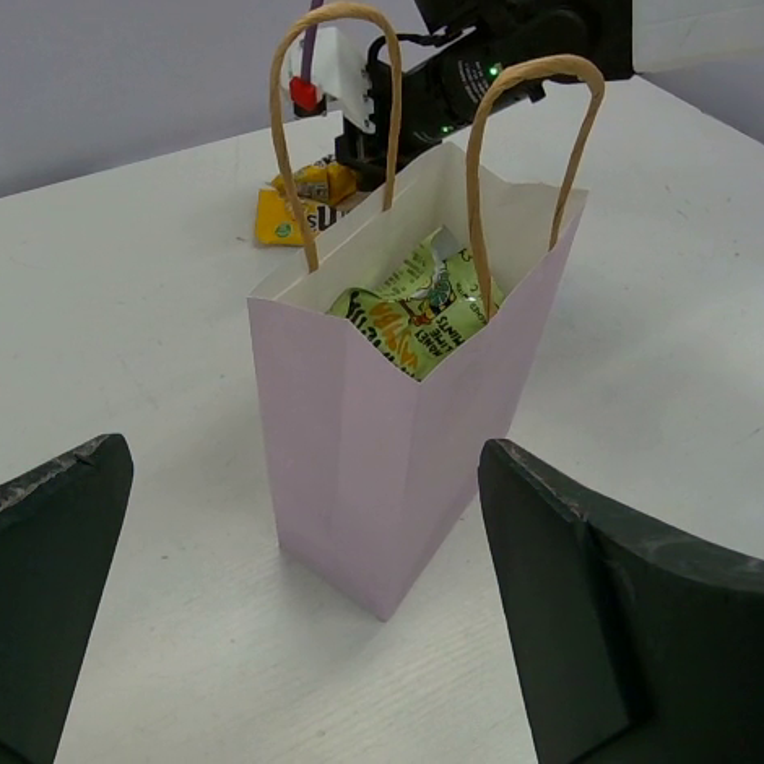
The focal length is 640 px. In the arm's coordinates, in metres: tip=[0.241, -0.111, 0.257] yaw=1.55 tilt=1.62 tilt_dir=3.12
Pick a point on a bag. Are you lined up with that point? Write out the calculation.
Bag: at (371, 447)
Going straight down, the gripper lands at: (304, 726)
Offset right in the picture ~ 0.026 m
Offset up in the picture ~ 0.066 m
Picture right, in the arm's axes = (cos(yaw), sin(yaw)) = (cos(1.55), sin(1.55)) = (0.021, 1.000)
Picture up, in the arm's axes = (-sin(yaw), cos(yaw)) = (-1.000, 0.021)
Move = offset right * picture right + offset up * picture up = 0.026 * (0.021, 1.000) + 0.066 * (-1.000, 0.021) = (-0.065, 0.027) m
Goal = tip + move = (0.241, -0.111) + (-0.065, 0.027) = (0.176, -0.084) m
Length of the move = sqrt((-0.065)**2 + 0.027**2) = 0.070 m
Lined up (within 0.02 m)? 0.070 >= 0.02, so no
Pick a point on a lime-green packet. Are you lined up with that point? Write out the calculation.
Lime-green packet: at (425, 309)
Going straight down, the gripper lands at: (304, 726)
Offset right in the picture ~ 0.058 m
Offset up in the picture ~ 0.158 m
Picture right, in the arm's axes = (cos(yaw), sin(yaw)) = (cos(1.55), sin(1.55)) = (0.021, 1.000)
Picture up, in the arm's axes = (-sin(yaw), cos(yaw)) = (-1.000, 0.021)
Move = offset right * picture right + offset up * picture up = 0.058 * (0.021, 1.000) + 0.158 * (-1.000, 0.021) = (-0.157, 0.061) m
Goal = tip + move = (0.241, -0.111) + (-0.157, 0.061) = (0.084, -0.050) m
Length of the move = sqrt((-0.157)**2 + 0.061**2) = 0.168 m
Lined up (within 0.02 m)? 0.168 >= 0.02, so no
